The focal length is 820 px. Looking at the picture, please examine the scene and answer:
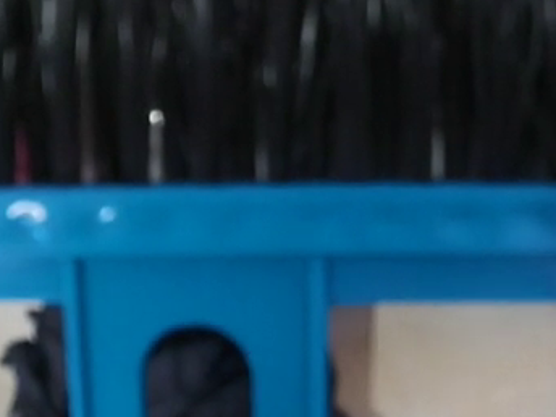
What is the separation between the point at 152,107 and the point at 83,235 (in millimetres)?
14

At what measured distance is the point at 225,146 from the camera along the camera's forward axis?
77 millimetres

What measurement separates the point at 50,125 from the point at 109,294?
0.058ft

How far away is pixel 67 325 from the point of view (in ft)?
0.26

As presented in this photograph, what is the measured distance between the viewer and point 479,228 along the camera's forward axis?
0.07m

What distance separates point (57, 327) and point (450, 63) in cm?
5.0

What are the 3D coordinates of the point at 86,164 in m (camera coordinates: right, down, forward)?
(-0.018, -0.004, 0.078)

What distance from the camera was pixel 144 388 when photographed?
0.08 meters

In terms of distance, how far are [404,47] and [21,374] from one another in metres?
0.06

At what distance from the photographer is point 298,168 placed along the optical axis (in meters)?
0.08

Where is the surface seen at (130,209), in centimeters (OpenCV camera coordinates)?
(-1.4, 0.0, 7.5)

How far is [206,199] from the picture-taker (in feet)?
0.25

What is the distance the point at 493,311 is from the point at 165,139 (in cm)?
4.0

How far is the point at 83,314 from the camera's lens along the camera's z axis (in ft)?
0.26

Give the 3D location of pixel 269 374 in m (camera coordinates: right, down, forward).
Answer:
(-0.001, 0.016, 0.081)

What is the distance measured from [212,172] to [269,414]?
2.5 cm

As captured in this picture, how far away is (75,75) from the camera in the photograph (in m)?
0.08

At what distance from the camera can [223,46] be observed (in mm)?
75
